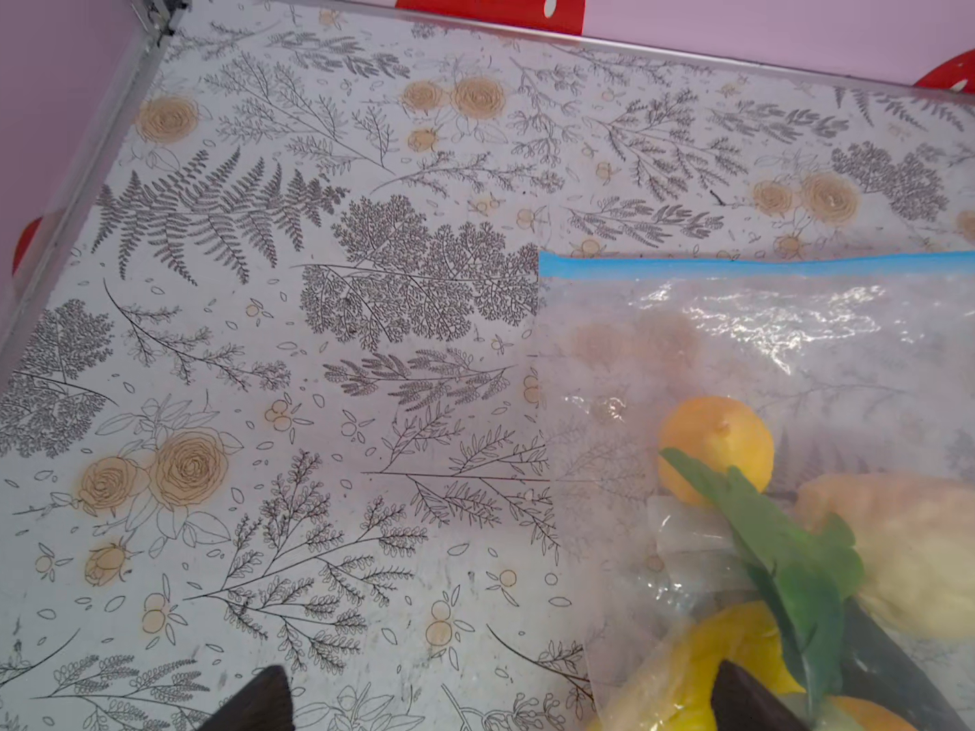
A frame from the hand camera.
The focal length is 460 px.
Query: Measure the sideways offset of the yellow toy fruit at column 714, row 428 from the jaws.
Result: right 100mm
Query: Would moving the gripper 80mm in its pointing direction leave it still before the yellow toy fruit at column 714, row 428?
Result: yes
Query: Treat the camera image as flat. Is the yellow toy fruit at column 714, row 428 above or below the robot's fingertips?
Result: above
